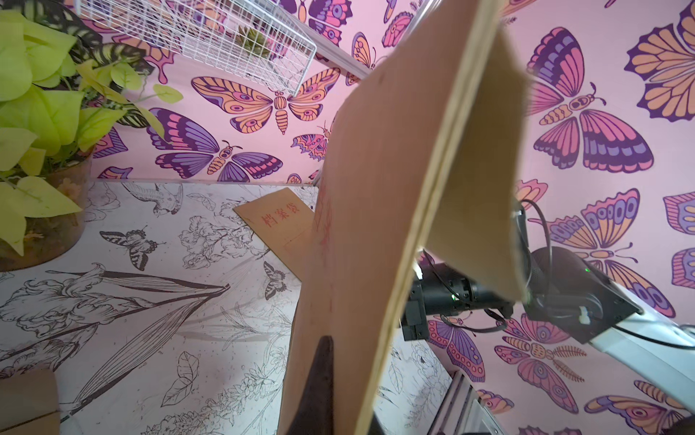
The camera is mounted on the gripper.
- distance from the surface at column 550, row 172 to the surface at column 340, row 345 (inches)? Leave out the unit.
= 26.7
- If I drew a straight line from the surface at column 181, row 377 to the surface at column 185, row 359, how long would it be (inches)? Leave out the unit.
= 0.9
- Out of the surface at column 181, row 377 and the surface at column 92, row 79, which is closer in?
= surface at column 92, row 79
- From the camera, how far is the surface at column 185, row 359 (inches)? Leave out the unit.
= 14.5
- Tell me the distance between the camera and the surface at column 558, row 103. Use inches. Leave out the unit.
= 20.8
- Distance from camera: which is greater, the surface at column 550, row 172 or the surface at column 130, row 106?
= surface at column 550, row 172
- Say how far the surface at column 130, row 106 is from the surface at column 92, row 79. Use inches. Leave out the unit.
= 2.3
